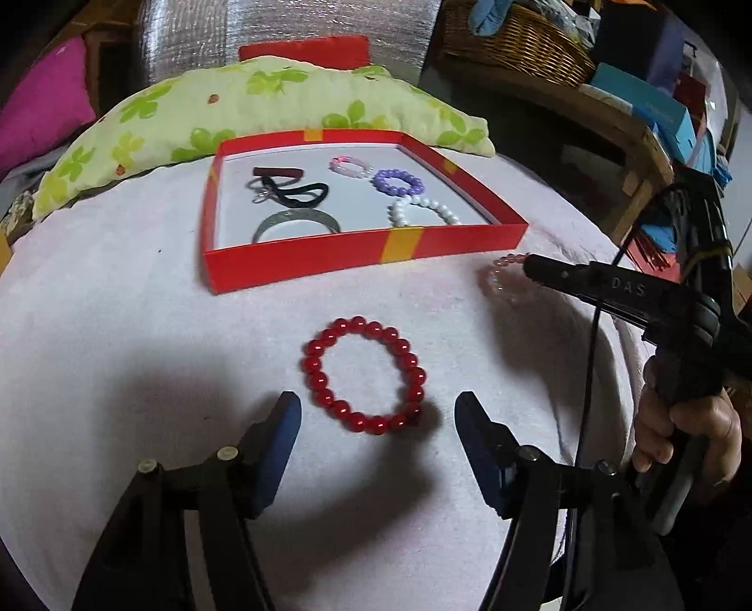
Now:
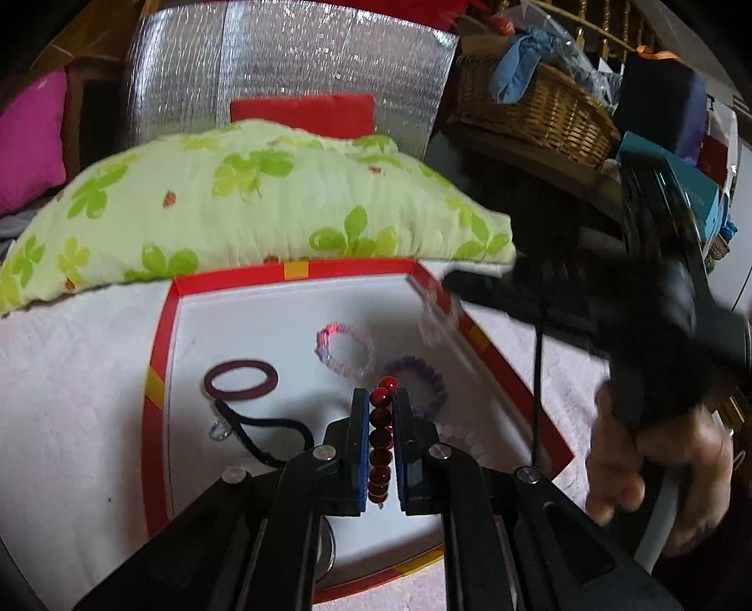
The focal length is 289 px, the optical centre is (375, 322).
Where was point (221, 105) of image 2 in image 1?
[230, 51]
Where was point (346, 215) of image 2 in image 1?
[349, 106]
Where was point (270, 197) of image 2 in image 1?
[292, 94]
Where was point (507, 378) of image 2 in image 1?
[472, 186]
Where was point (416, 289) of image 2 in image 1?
[404, 152]
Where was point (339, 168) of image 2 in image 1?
[342, 77]
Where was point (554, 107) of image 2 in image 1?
[527, 39]
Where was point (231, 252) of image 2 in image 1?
[262, 130]
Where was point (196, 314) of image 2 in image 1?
[238, 161]
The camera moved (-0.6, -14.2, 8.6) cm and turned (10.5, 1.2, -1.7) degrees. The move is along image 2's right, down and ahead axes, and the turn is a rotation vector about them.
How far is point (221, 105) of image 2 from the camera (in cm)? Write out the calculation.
In image 1: (230, 51)
Lens distortion: too large to triangulate
Depth ≈ 55.9 cm
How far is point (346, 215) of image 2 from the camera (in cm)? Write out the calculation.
In image 1: (349, 106)
Lens distortion: too large to triangulate
Depth ≈ 32.4 cm
